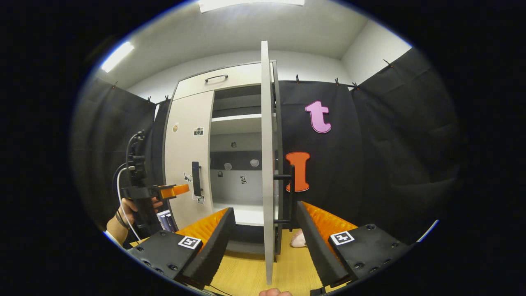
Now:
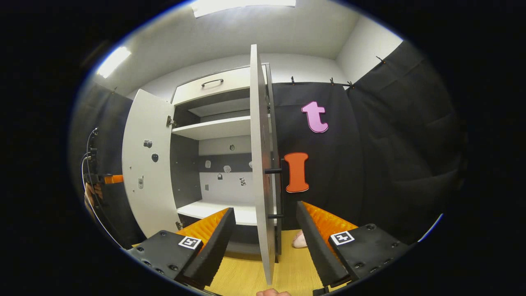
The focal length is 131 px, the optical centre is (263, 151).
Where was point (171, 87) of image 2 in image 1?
[172, 81]
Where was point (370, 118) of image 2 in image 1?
[374, 121]
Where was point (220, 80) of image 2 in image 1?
[224, 76]
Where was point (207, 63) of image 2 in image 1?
[210, 58]
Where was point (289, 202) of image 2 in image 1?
[289, 202]
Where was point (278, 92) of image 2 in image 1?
[283, 90]
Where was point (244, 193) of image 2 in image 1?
[244, 192]
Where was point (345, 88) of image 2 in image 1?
[349, 89]
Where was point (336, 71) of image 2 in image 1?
[341, 71]
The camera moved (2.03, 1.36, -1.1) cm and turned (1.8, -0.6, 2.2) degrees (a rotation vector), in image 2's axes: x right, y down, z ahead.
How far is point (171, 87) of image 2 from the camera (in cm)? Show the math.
Match in image 1: (172, 81)
Lens distortion: too large to triangulate
Estimated depth: about 163.4 cm
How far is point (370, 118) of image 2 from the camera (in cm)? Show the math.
Match in image 1: (374, 121)
Lens distortion: too large to triangulate
Estimated depth: about 70.1 cm
